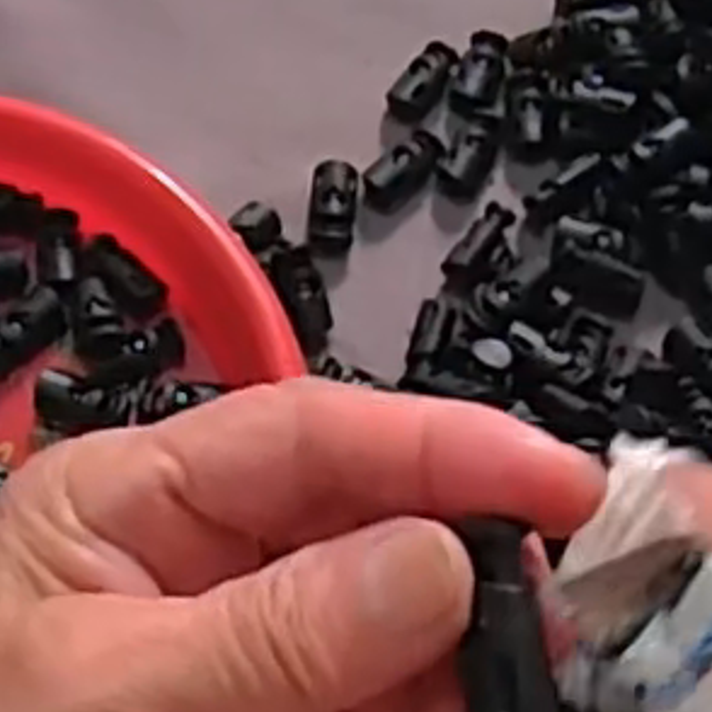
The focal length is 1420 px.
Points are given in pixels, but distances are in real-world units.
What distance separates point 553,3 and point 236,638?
1.090 feet

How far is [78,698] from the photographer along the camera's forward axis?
176 mm

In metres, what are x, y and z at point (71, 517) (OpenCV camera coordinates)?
(-0.040, 0.022, 0.200)

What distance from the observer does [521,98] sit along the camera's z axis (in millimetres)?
447

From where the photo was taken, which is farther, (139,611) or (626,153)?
(626,153)

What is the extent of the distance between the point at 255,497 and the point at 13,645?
1.50 inches

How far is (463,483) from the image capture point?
188mm

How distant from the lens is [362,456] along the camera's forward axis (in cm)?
19.5

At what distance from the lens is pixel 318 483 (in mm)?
198

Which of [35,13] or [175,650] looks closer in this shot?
[175,650]

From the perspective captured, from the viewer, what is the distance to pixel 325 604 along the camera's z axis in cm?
18.7

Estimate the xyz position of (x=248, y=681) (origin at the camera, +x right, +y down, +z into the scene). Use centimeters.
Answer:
(-1.4, 4.1, 18.3)

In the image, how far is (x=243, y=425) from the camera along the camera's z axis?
20.1 cm

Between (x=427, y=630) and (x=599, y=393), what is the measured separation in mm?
231

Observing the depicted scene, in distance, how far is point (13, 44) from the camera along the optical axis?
455 mm

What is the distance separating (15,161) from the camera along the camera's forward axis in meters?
0.433

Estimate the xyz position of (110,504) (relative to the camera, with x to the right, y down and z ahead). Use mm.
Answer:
(-34, 21, 200)

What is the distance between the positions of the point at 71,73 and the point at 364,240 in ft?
0.364

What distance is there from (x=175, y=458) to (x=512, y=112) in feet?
0.892

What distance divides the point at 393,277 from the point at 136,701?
10.45 inches
